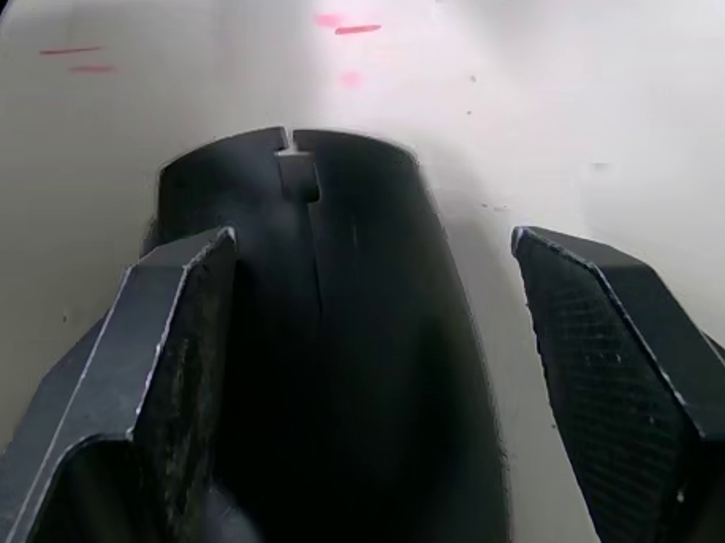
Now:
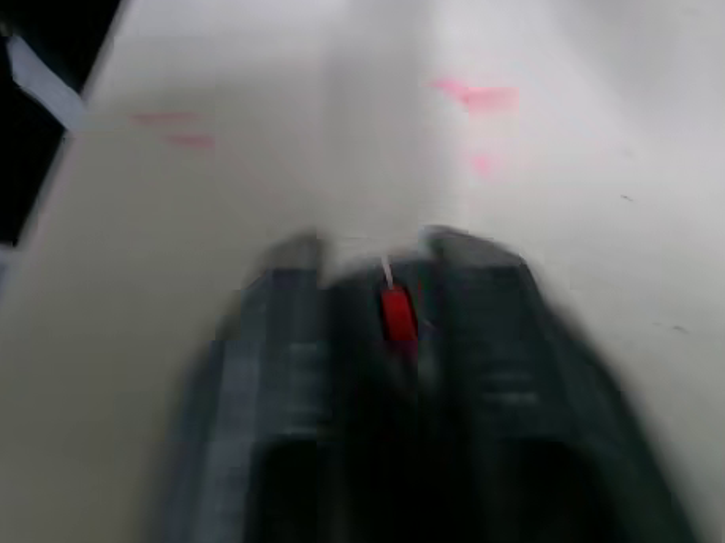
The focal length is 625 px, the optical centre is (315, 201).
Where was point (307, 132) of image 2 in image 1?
[200, 56]
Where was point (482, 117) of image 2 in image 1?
[355, 44]
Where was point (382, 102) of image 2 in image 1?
[269, 31]
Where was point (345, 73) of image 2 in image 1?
[238, 7]
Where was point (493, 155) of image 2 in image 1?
[361, 74]
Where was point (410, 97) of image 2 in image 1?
[294, 27]
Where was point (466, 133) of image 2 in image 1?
[340, 57]
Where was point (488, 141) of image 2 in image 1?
[358, 63]
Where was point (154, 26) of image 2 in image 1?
out of view
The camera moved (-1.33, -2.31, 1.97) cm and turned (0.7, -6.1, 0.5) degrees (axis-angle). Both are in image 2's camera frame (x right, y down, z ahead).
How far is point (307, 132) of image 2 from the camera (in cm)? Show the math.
Match in image 1: (200, 56)
Lens distortion: small
Corrected for the turn = (200, 56) rotated by (-0.7, 6.1, -0.5) degrees = (267, 67)
Parallax in y = 67 - 132 = -65 px
Pixels from centre = 67 - 201 = -134 px
Depth = (focal length * move down - pixels from centre * move ahead) / parallax = (625 * (-2.31) - (-134) * 1.97) / (-65) = (-1443.75 - (-263.98)) / (-65) = -1179.77 / (-65) = 18.2 cm
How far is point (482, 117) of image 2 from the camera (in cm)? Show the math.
Match in image 1: (355, 44)
Lens distortion: small
Corrected for the turn = (355, 44) rotated by (-0.7, 6.1, -0.5) degrees = (421, 50)
Parallax in y = 50 - 117 = -67 px
Pixels from centre = 50 - 201 = -151 px
Depth = (focal length * move down - pixels from centre * move ahead) / parallax = (625 * (-2.31) - (-151) * 1.97) / (-67) = (-1443.75 - (-297.47)) / (-67) = -1146.28 / (-67) = 17.1 cm
